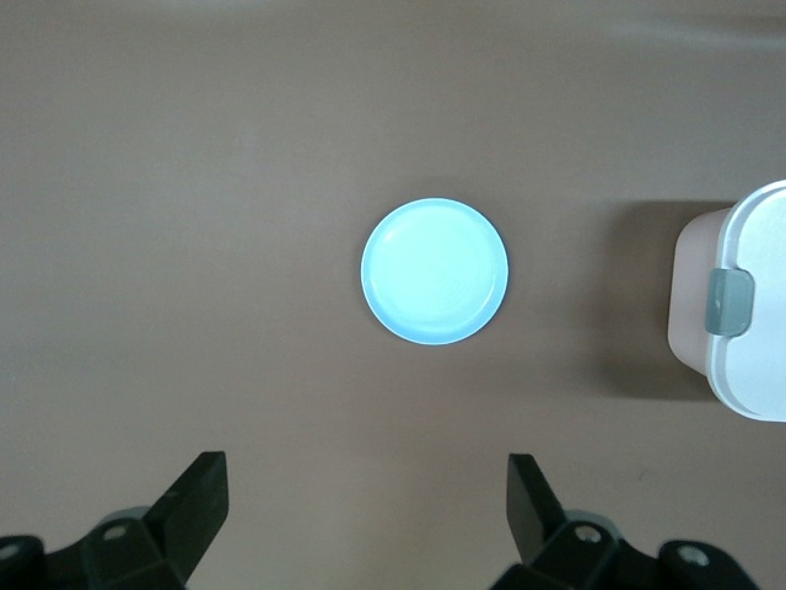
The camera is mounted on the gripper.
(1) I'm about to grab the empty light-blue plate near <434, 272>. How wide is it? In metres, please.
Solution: about 0.187 m
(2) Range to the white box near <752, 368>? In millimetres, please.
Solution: about 464 mm
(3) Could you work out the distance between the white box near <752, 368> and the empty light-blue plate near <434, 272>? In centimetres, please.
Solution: about 35.2 cm
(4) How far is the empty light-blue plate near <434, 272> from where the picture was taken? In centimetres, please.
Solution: about 61.3 cm
